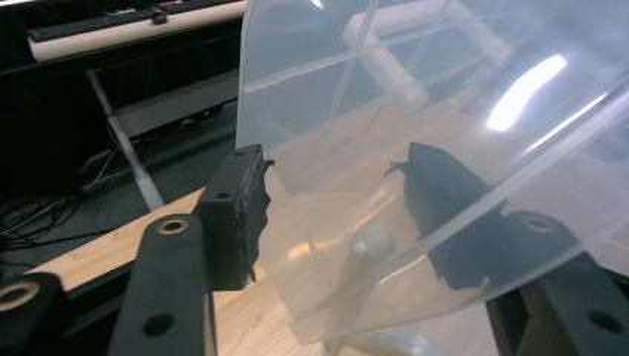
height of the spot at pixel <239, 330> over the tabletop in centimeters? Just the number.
0.0
